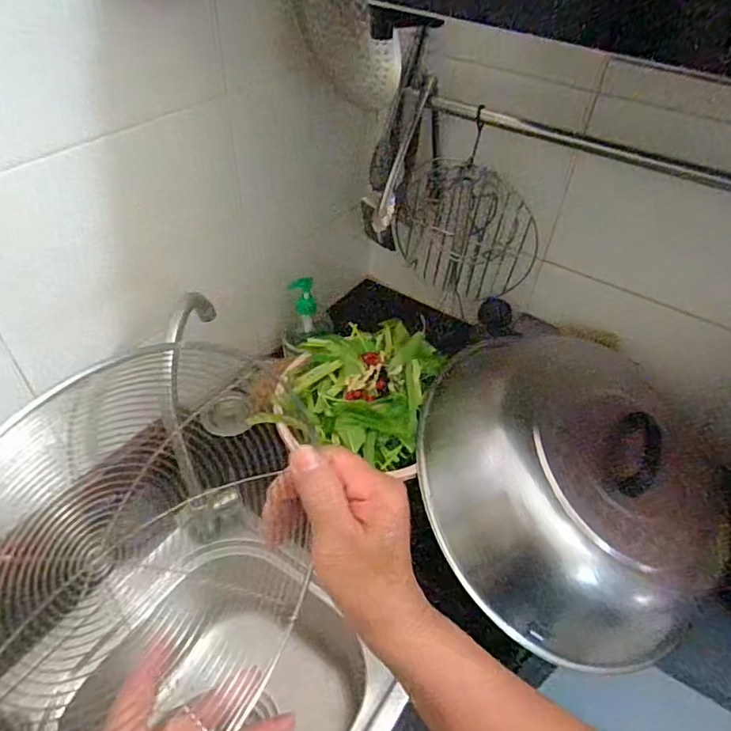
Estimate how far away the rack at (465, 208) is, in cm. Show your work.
Edge pixels: (419, 167), (509, 292)
True size ≈ 24.2 cm
Apparent size = sqrt((509 - 419)^2 + (292 - 167)^2) = 154 px
Focal length ≈ 530 px
Distance = focal length * true size / apparent size = 530 * 24.2 / 154 = 83.3 cm
